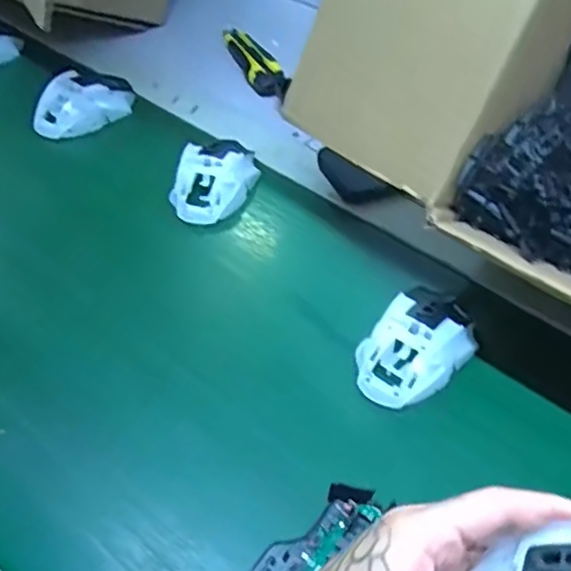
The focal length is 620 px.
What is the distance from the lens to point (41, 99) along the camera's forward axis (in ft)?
2.197

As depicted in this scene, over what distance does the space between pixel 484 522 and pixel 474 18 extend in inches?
16.15

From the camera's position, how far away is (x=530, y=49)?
1.259 ft

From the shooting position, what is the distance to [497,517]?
0.808 ft

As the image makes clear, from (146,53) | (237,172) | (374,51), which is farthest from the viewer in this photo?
(146,53)

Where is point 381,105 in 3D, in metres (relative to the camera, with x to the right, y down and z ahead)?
(0.078, -0.144, 0.525)

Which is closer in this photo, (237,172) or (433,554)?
(433,554)

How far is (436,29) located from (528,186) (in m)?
0.178

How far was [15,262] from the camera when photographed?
4.258 feet

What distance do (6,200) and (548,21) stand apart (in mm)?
1073

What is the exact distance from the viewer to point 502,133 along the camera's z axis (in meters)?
0.407

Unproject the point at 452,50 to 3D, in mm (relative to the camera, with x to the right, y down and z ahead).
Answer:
(134, -185, 520)

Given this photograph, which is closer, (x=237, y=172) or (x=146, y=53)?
(x=237, y=172)

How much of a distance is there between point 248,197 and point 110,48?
314 millimetres

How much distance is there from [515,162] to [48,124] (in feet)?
1.580

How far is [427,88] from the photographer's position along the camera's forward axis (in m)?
0.529

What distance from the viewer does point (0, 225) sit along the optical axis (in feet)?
4.109

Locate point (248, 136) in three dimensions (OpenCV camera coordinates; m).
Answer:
(-0.038, -0.152, 0.669)

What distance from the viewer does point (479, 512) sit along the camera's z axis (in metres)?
0.246

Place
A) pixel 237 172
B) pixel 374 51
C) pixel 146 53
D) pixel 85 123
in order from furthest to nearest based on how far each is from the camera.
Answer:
pixel 146 53 → pixel 85 123 → pixel 237 172 → pixel 374 51

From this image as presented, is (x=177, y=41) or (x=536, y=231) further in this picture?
(x=177, y=41)

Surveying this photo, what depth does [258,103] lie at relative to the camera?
0.739 metres

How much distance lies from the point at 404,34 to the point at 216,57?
37.7cm
